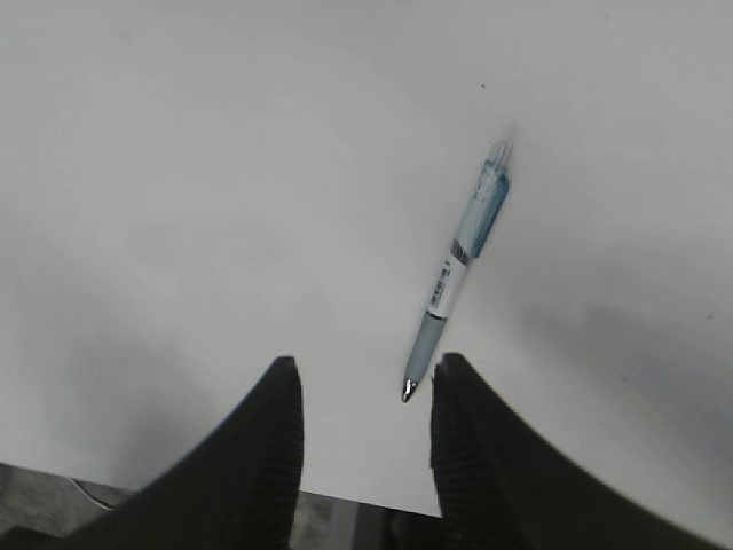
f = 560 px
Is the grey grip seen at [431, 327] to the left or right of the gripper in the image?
Right
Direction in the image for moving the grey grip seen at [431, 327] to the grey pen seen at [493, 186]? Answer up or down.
Up
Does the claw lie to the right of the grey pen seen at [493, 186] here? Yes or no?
No
